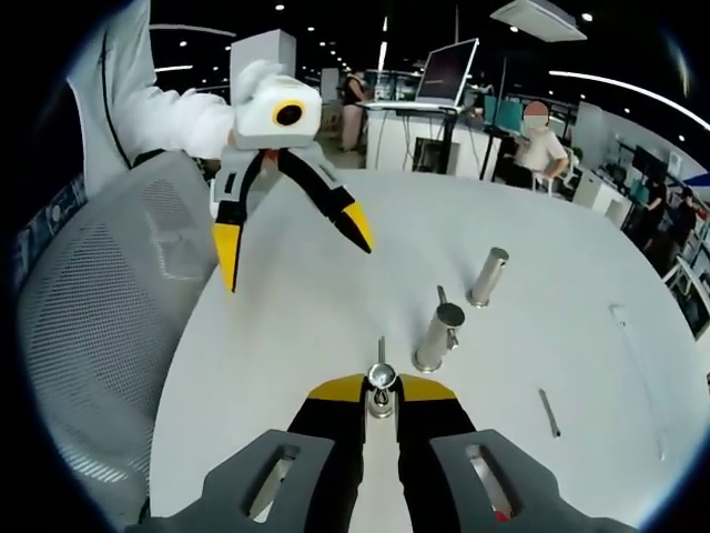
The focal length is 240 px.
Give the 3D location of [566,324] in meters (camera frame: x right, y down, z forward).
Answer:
(0.237, 0.063, 0.205)

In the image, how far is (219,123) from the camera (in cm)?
17.9

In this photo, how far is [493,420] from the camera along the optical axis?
138 millimetres

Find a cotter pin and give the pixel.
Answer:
(383,350)

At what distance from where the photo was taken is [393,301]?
228 mm

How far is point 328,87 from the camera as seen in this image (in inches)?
147.33

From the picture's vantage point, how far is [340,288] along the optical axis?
0.781ft

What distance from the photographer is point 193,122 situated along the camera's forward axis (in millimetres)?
170

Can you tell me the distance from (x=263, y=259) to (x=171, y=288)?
128mm

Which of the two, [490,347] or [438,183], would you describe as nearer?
[490,347]

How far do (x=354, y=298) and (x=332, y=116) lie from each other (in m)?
4.791

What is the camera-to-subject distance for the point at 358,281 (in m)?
0.246

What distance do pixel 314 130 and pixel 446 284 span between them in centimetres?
20.8

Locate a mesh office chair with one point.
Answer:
(101,312)

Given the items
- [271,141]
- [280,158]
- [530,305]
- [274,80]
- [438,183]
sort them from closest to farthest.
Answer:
[274,80]
[271,141]
[280,158]
[530,305]
[438,183]

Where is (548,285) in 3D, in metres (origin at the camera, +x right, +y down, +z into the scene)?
(0.245, 0.019, 0.254)

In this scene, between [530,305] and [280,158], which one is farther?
[530,305]

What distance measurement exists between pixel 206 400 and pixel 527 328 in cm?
30.9

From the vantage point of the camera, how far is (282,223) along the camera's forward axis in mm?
328
